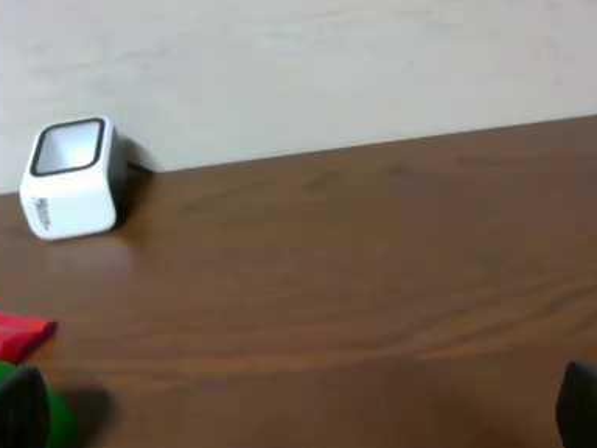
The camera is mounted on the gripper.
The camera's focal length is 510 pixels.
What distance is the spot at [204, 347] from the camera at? The depth is 34.7cm.
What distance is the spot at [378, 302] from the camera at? The depth is 36.2cm.
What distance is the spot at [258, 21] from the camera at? The depth is 53.4cm.
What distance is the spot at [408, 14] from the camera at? The depth is 53.3cm.
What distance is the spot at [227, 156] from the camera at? The depth is 61.4cm.
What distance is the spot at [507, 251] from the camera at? The depth is 39.2cm.
